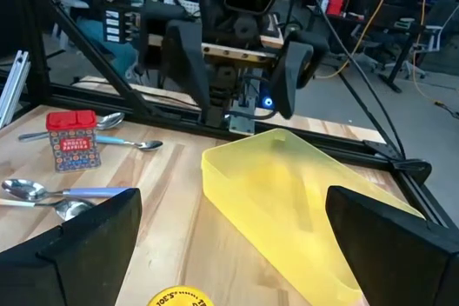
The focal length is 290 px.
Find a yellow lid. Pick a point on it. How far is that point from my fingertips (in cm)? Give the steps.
Where the fingertips would meet: pixel (242, 203), depth: about 10.9 cm
Yellow lid: pixel (182, 299), depth: about 18.7 cm
Forward = object depth - fingertip depth = 18.7 - 10.9 = 7.8 cm
Right of the fingertips: about -3.2 cm
Down from the fingertips: about 7.7 cm
Total distance = sqrt(forward^2 + right^2 + down^2) = sqrt(7.8^2 + (-3.2)^2 + 7.7^2) = 11.4 cm
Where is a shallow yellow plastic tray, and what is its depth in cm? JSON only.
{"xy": [269, 174], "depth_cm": 49.5}
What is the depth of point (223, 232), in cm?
37.7
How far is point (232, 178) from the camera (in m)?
0.468
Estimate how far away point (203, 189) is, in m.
0.428
